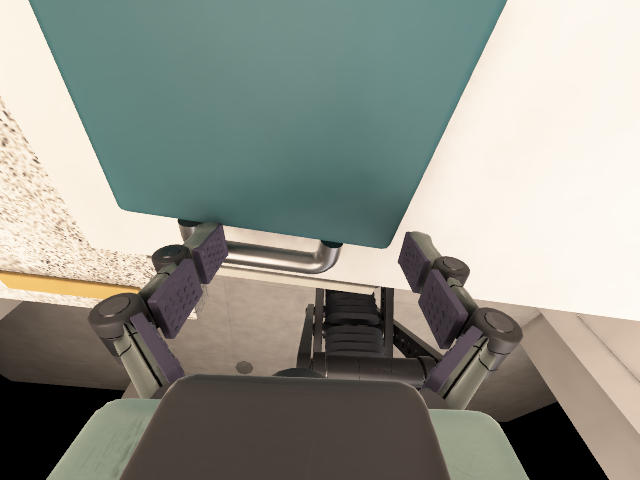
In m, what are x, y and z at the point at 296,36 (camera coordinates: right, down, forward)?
(-0.008, -0.071, 0.082)

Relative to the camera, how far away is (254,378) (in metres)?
0.029

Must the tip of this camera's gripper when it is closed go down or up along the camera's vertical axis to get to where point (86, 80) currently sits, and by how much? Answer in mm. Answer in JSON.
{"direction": "up", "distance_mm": 64}

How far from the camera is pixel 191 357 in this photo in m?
2.292

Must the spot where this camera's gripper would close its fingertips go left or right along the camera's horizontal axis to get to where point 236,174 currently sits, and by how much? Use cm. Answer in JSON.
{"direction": "left", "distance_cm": 3.8}

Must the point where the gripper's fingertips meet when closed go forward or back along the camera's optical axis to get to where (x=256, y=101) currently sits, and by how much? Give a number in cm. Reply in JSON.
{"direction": "back", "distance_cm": 4.5}

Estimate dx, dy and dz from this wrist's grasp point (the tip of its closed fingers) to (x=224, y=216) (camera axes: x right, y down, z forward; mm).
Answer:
(-50, -15, -9)

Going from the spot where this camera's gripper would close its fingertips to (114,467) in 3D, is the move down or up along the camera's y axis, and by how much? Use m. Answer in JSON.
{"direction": "down", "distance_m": 0.033}

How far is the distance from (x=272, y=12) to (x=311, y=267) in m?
0.127

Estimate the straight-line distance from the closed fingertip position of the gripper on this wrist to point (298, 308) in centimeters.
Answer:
167.5

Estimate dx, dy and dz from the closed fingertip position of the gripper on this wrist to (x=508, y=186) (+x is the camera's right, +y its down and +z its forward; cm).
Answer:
(14.2, -4.1, 3.2)

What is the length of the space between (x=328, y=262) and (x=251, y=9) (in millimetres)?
125

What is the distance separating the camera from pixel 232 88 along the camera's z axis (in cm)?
9.2

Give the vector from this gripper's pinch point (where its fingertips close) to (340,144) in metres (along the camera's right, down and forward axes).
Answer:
(0.013, -0.045, -0.035)

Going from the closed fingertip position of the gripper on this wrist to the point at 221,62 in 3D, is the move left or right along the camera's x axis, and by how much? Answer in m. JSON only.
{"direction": "left", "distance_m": 0.033}

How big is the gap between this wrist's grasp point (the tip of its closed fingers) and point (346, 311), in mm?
522

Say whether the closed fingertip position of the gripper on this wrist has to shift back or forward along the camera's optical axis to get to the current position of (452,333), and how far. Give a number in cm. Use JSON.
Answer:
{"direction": "back", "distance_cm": 5.0}

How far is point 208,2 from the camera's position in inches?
3.04

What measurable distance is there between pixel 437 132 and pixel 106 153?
151 mm

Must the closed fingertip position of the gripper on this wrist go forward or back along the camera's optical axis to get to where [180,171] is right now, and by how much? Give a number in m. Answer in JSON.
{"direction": "back", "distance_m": 0.025}
